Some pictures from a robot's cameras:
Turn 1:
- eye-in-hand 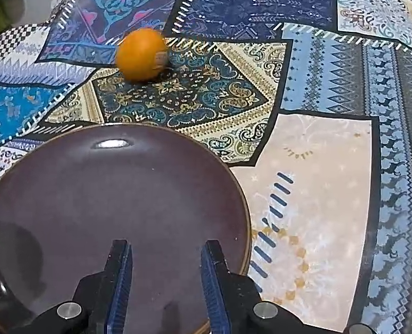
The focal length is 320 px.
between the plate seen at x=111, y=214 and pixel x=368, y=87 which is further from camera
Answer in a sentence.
Between the plate seen at x=111, y=214 and pixel x=368, y=87, the object deeper in the scene is pixel x=368, y=87.

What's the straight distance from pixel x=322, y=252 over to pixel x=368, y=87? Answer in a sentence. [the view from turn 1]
The straight-line distance between pixel x=322, y=252 and pixel x=368, y=87 is 18.6 centimeters.

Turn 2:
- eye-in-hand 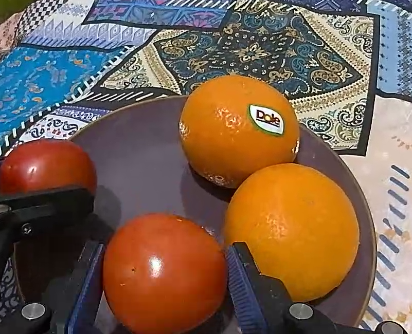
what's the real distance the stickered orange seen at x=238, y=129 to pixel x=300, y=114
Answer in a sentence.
The 3D distance between the stickered orange seen at x=238, y=129 and pixel x=300, y=114 comes to 9.6 centimeters.

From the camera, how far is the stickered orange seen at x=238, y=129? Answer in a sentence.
Looking through the camera, the stickered orange seen at x=238, y=129 is about 15.3 centimeters away.

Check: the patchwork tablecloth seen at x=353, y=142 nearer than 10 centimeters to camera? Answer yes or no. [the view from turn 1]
no

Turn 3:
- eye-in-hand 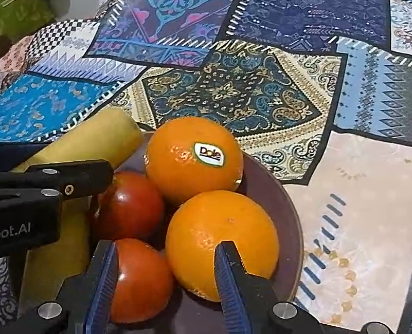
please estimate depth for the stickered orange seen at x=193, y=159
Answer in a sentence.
The camera is separated from the stickered orange seen at x=193, y=159 by 19.2 centimeters.

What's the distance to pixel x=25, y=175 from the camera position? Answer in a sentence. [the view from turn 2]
Pixel x=25, y=175 is at a depth of 12.5 centimeters.

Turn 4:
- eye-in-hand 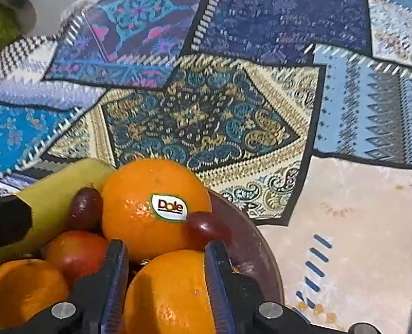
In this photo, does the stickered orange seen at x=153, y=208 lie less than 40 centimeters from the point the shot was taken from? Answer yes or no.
yes

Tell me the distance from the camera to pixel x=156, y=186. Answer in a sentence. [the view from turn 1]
The camera sees pixel x=156, y=186 at a depth of 22.9 centimeters.

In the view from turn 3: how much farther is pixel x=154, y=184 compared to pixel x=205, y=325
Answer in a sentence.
Compared with pixel x=205, y=325, pixel x=154, y=184 is farther from the lens by 3.2 centimeters.

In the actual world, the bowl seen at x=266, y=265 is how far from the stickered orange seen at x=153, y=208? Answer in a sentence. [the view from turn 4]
Between the bowl seen at x=266, y=265 and the stickered orange seen at x=153, y=208, the distance is 7.4 centimeters.

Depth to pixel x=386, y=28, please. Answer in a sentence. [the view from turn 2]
The estimated depth of pixel x=386, y=28 from the camera is 26.1 centimeters.

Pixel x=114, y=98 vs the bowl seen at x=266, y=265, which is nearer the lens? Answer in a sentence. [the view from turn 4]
Between pixel x=114, y=98 and the bowl seen at x=266, y=265, the one that comes first in depth is the bowl seen at x=266, y=265.

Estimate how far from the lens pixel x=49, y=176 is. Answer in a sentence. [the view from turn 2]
Along the camera's viewing axis, pixel x=49, y=176 is 12.8 centimeters out.

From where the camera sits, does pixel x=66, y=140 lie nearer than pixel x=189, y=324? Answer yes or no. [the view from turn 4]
no

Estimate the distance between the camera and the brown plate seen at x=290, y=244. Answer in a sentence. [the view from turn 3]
From the lens, the brown plate seen at x=290, y=244 is about 19.2 centimeters away.

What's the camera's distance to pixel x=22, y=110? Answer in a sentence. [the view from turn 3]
Along the camera's viewing axis, pixel x=22, y=110 is 35.6 centimeters out.

